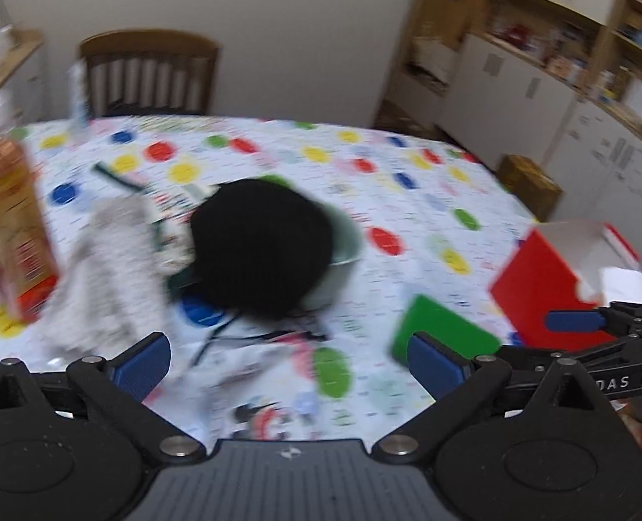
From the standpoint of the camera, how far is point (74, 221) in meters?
0.337

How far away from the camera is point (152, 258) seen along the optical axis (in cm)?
24.5

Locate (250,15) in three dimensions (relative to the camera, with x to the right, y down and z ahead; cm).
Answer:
(-20.9, -78.0, 99.1)

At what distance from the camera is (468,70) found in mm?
2269

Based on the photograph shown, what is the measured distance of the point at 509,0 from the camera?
200.1 centimetres

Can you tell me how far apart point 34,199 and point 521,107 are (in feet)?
8.113

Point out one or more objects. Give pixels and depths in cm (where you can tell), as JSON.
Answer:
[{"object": "pale green mug", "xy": [343, 253]}, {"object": "grey-white cloth", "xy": [109, 278], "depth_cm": 22.6}, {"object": "wooden chair", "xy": [149, 68], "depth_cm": 97.4}, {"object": "black soft pouch", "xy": [261, 245], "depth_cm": 26.6}]

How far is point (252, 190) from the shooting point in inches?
10.30

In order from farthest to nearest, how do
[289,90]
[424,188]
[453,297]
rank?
[289,90]
[424,188]
[453,297]

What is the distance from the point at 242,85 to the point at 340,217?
1027 mm

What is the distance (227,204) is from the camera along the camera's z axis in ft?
0.869

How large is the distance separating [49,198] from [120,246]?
0.222 meters

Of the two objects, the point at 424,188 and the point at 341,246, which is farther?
the point at 424,188

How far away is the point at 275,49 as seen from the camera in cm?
111.3

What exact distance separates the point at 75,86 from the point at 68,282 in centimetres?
31.5

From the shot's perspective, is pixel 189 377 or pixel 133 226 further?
pixel 189 377

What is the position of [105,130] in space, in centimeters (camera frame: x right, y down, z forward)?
(-32.5, -19.7, 47.3)

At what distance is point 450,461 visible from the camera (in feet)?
0.177
